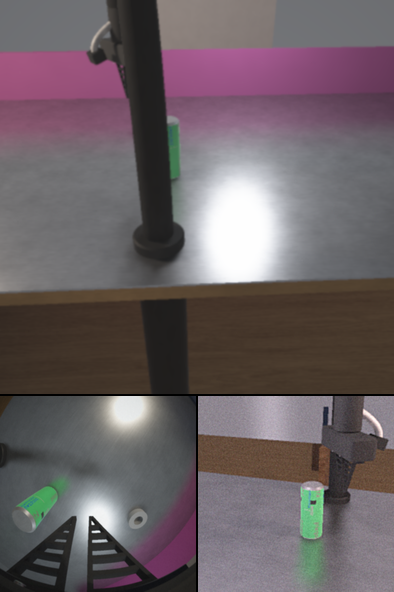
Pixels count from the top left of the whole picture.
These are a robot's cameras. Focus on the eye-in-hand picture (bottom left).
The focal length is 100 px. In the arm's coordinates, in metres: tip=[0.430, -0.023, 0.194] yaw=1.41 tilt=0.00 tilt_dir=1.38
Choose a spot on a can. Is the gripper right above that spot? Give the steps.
Can: pixel (34, 509)
Where the gripper would land: (87, 483)
Offset right in the picture ~ -0.087 m
Offset up in the picture ~ -0.013 m
Picture right, in the arm's axes = (cos(yaw), sin(yaw)) = (cos(1.41), sin(1.41)) = (0.160, 0.987)
Picture up, in the arm's axes = (-sin(yaw), cos(yaw)) = (-0.987, 0.160)
Move = offset right * picture right + offset up * picture up = -0.087 * (0.160, 0.987) + (-0.013) * (-0.987, 0.160) = (-0.001, -0.088) m
Goal = tip + move = (0.430, -0.023) + (-0.001, -0.088) = (0.429, -0.111) m
Distance to move = sqrt((-0.001)**2 + (-0.088)**2) = 0.088 m
Lined up (within 0.02 m)? 0.088 >= 0.02, so no
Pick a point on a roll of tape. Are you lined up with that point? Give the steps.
Roll of tape: pixel (134, 515)
Where the gripper would land: (87, 483)
Offset right in the picture ~ 0.133 m
Offset up in the picture ~ -0.093 m
Picture right, in the arm's axes = (cos(yaw), sin(yaw)) = (cos(1.41), sin(1.41)) = (0.160, 0.987)
Picture up, in the arm's axes = (-sin(yaw), cos(yaw)) = (-0.987, 0.160)
Move = offset right * picture right + offset up * picture up = 0.133 * (0.160, 0.987) + (-0.093) * (-0.987, 0.160) = (0.113, 0.116) m
Goal = tip + move = (0.430, -0.023) + (0.113, 0.116) = (0.543, 0.093) m
Distance to move = sqrt(0.113**2 + 0.116**2) = 0.162 m
Lined up (within 0.02 m)? 0.162 >= 0.02, so no
